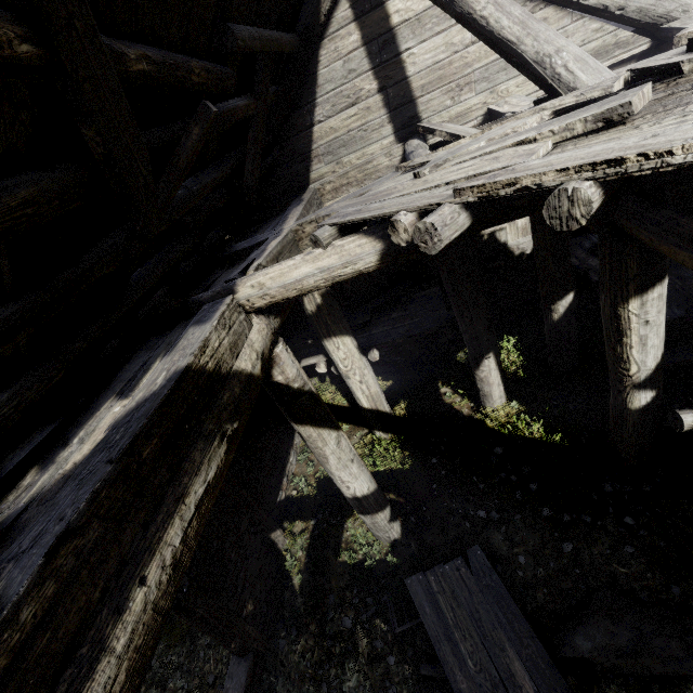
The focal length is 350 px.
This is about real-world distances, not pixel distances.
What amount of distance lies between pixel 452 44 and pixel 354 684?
36.1 ft

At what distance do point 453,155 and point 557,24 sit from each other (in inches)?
186

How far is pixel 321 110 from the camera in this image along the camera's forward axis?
657 cm

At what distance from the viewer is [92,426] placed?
9.02 feet

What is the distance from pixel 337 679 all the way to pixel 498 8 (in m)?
10.1

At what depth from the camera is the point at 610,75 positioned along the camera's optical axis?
11.6 ft

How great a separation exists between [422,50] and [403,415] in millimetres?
7279

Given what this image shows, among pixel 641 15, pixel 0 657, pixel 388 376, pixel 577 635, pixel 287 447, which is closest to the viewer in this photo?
pixel 0 657

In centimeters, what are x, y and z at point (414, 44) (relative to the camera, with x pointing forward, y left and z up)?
(586, -114, 510)

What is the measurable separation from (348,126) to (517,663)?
30.3 feet

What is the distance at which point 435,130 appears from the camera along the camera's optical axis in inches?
187

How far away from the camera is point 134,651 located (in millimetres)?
1747

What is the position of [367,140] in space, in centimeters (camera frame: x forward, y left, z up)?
(677, -41, 403)

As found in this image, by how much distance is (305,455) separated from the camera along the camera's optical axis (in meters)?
8.84

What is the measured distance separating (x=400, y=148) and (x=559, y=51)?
10.9 ft

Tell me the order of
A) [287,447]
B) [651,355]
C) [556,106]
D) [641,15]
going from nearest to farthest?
[556,106]
[651,355]
[641,15]
[287,447]

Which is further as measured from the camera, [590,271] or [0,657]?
[590,271]

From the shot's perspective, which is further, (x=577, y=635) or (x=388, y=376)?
(x=388, y=376)

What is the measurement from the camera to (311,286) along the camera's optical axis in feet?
11.7

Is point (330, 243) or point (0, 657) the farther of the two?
point (330, 243)

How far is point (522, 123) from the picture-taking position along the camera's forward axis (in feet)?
10.7

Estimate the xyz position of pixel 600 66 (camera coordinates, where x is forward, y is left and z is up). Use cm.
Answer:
(356, -261, 287)

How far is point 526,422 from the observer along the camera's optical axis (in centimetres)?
666
